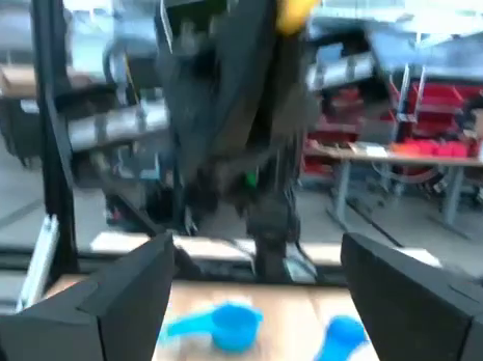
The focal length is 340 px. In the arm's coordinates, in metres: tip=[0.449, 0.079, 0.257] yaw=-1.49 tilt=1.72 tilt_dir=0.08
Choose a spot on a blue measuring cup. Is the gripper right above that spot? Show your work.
Blue measuring cup: pixel (230, 323)
Spot straight below the gripper: below the image
Gap right in the image ≈ 0.002 m
Gap up in the image ≈ 0.287 m
Image right, in the arm's axes = (cos(yaw), sin(yaw)) = (cos(-1.49), sin(-1.49)) = (0.081, -0.997)
Image up, in the arm's axes = (-sin(yaw), cos(yaw)) = (0.997, 0.081)
Move = gap right × image right + gap up × image up = 0.002 × (0.081, -0.997) + 0.287 × (0.997, 0.081) = (0.286, 0.021) m
Target = tip + move = (0.449, 0.079) + (0.286, 0.021) = (0.735, 0.100) m
Length of the move = √(0.286² + 0.021²) = 0.287 m
Lined up (within 0.02 m)? 0.287 ≥ 0.02, so no
